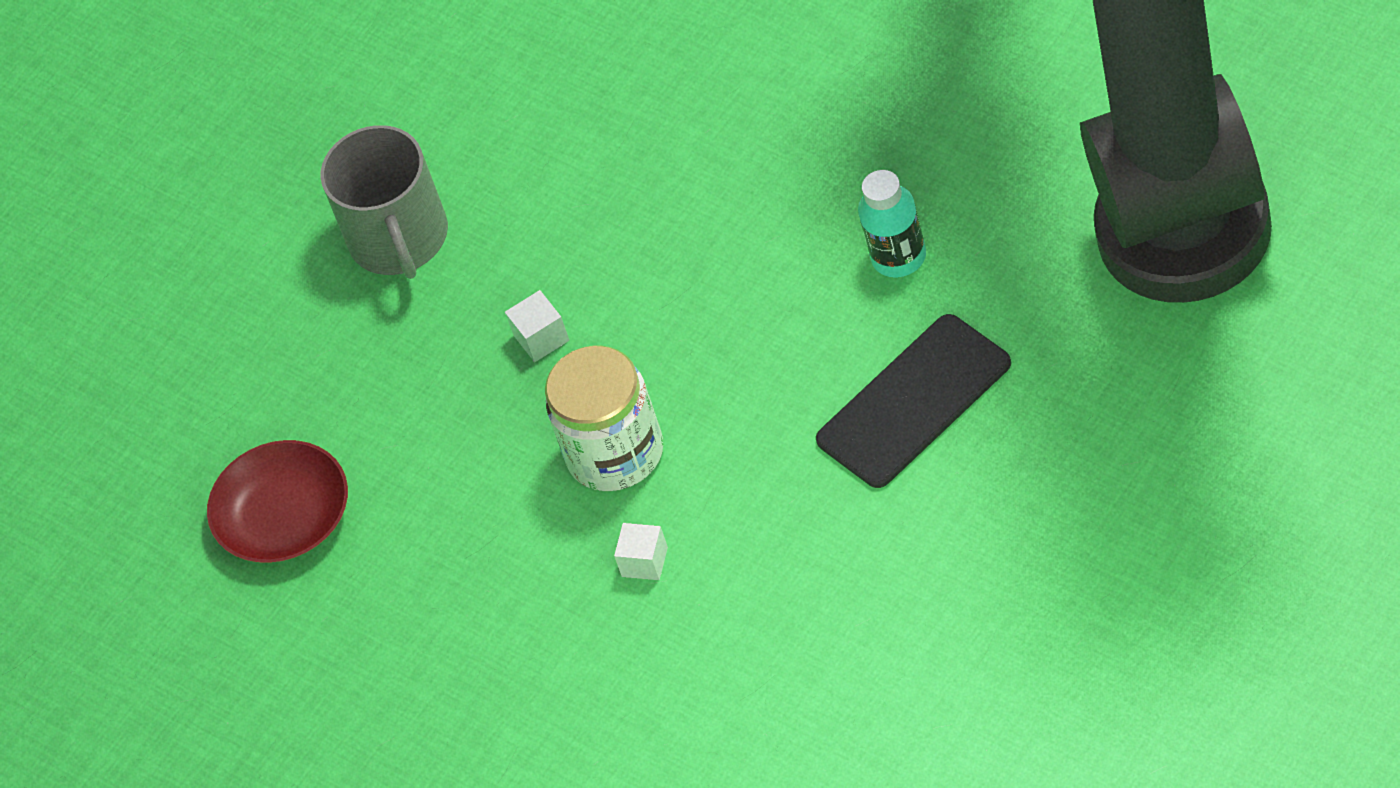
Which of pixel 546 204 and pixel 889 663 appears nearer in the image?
pixel 889 663

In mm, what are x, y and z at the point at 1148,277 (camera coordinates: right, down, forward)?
(356, -92, 4052)

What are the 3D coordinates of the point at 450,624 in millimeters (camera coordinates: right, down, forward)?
(-197, 182, 4028)

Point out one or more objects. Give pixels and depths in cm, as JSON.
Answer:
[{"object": "mug", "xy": [384, 200], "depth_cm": 427.3}, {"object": "bowl", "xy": [277, 501], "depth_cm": 412.0}]

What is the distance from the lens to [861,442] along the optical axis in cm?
404.4

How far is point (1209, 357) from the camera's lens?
403.8 centimetres

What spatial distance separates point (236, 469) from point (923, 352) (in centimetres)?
56.3

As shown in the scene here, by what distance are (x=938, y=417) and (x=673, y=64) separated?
447 mm

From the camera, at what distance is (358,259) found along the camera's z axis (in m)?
4.234

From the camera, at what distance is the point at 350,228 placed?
419.1cm

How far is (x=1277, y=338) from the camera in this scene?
403.7cm

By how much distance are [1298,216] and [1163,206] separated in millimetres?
163

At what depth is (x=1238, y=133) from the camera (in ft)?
13.048

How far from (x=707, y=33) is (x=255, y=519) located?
581 millimetres

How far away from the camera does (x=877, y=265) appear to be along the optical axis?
4.135m

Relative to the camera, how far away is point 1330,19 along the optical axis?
4.203m
